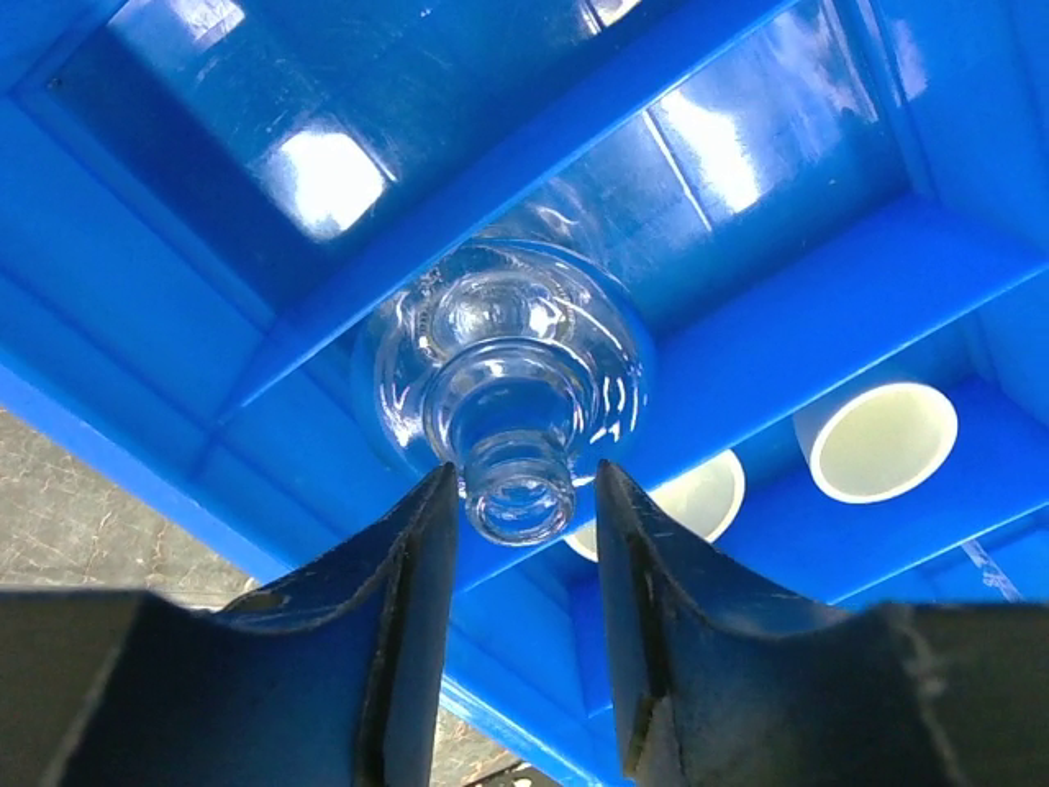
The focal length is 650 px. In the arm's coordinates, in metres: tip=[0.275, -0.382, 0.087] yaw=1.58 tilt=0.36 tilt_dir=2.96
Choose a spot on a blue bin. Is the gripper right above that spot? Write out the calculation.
Blue bin: pixel (807, 181)
Going straight down, the gripper lands at: (526, 476)
Offset right in the picture ≈ 0.088 m
Offset up in the picture ≈ 0.051 m
Picture right, in the arm's axes = (cos(yaw), sin(yaw)) = (cos(1.58), sin(1.58)) = (-0.009, 1.000)
Picture up, in the arm's axes = (-sin(yaw), cos(yaw)) = (-1.000, -0.009)
Move = offset right · picture right + offset up · picture up = 0.088 · (-0.009, 1.000) + 0.051 · (-1.000, -0.009) = (-0.052, 0.088) m
New position = tip + move = (0.275, -0.382) + (-0.052, 0.088) = (0.223, -0.294) m
Length of the move = √((-0.052)² + 0.088²) = 0.102 m
Lined up (within 0.02 m)? 0.102 ≥ 0.02, so no
